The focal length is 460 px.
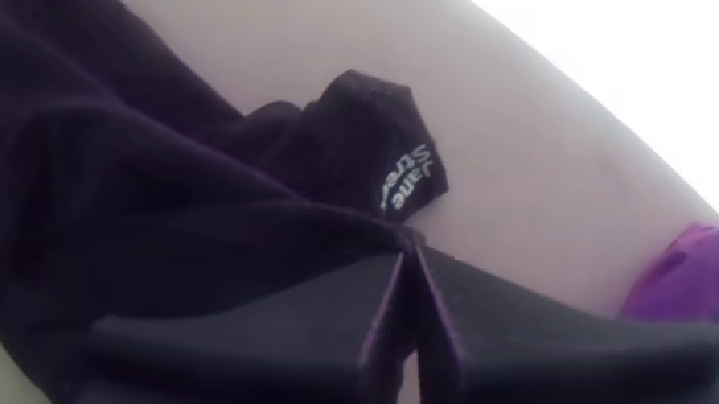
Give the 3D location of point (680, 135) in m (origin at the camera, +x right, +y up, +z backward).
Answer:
(0.236, 0.043, -0.273)

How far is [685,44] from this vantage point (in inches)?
11.82

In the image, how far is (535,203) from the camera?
24.2 cm

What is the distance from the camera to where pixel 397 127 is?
0.610 ft

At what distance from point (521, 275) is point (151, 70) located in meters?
0.225

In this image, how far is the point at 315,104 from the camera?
0.197 meters

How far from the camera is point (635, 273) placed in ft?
0.781

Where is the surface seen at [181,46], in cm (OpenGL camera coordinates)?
(-10.6, 8.6, -23.9)

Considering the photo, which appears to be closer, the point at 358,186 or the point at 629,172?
the point at 358,186

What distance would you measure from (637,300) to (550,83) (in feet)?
0.483

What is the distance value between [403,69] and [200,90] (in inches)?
4.55

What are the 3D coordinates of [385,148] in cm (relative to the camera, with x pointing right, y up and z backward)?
(1.1, 2.2, -18.6)

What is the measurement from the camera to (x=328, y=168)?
19.0 cm

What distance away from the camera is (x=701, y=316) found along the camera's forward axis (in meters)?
0.183

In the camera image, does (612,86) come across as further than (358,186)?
Yes

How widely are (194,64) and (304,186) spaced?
0.360 ft

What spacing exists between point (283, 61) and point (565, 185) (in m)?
0.178

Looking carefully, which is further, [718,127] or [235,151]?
[718,127]

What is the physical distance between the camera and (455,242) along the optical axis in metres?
0.230

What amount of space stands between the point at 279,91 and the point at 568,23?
0.211 metres

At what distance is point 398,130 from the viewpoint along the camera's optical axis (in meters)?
0.186
